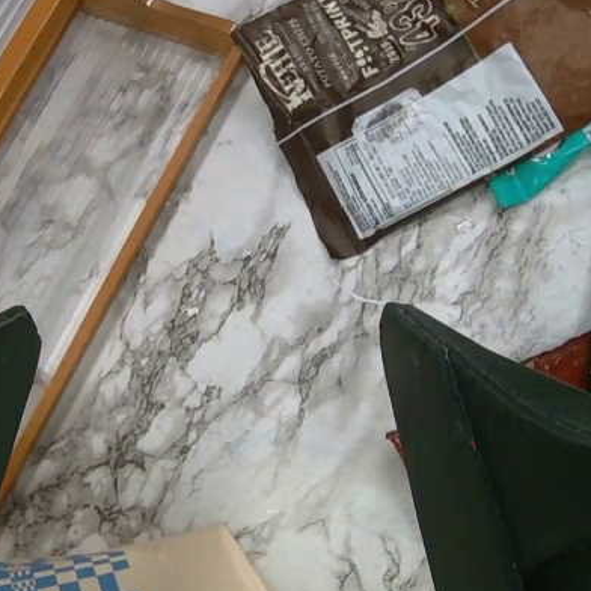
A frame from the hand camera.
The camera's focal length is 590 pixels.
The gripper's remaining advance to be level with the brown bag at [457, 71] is 236 millimeters.
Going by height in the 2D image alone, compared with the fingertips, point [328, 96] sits higher.
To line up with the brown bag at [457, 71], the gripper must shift right.
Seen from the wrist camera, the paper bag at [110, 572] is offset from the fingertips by 52 millimeters left.
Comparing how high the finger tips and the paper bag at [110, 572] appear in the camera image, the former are higher.
